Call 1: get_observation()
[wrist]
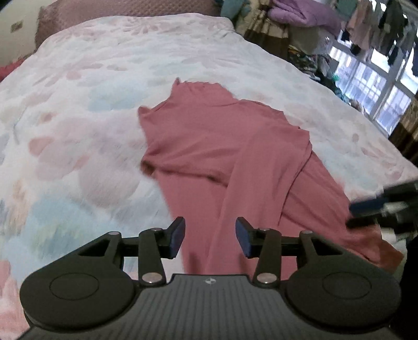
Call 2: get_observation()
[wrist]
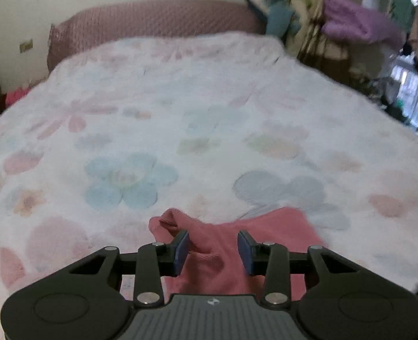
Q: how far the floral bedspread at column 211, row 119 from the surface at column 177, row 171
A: approx 20.0 centimeters
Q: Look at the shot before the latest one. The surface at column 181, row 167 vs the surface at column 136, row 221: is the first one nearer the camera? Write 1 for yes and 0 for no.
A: 0
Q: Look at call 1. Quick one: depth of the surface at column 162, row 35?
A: 110.5 centimeters, roughly.
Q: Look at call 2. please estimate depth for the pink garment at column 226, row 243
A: The camera is 17.9 centimeters from the pink garment at column 226, row 243.
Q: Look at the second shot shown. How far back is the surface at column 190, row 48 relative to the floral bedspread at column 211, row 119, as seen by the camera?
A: 80.5 centimeters behind.
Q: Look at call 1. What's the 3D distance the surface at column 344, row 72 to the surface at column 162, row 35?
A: About 313.5 centimeters apart.
